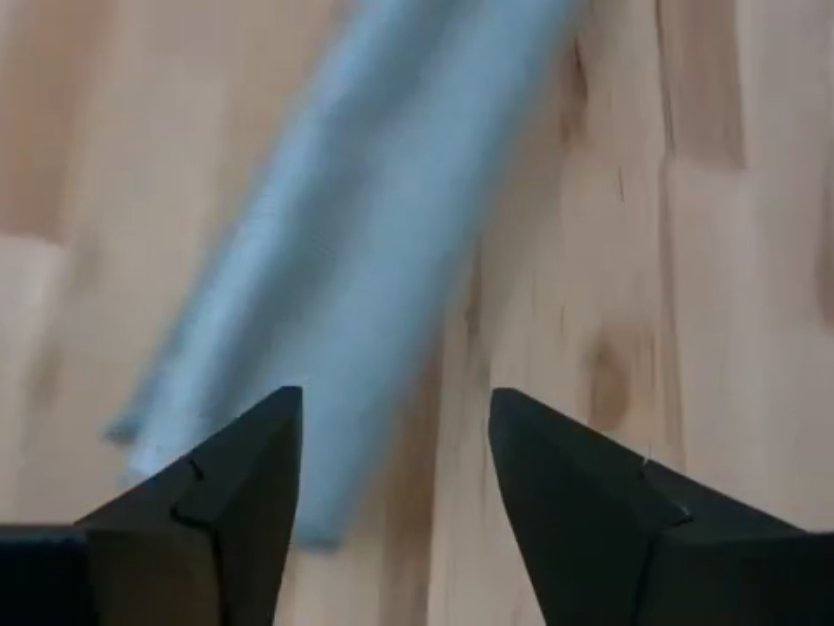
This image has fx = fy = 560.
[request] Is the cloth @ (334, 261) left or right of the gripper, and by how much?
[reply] 1.8 centimetres left
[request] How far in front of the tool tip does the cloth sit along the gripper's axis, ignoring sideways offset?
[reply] ~9.3 centimetres
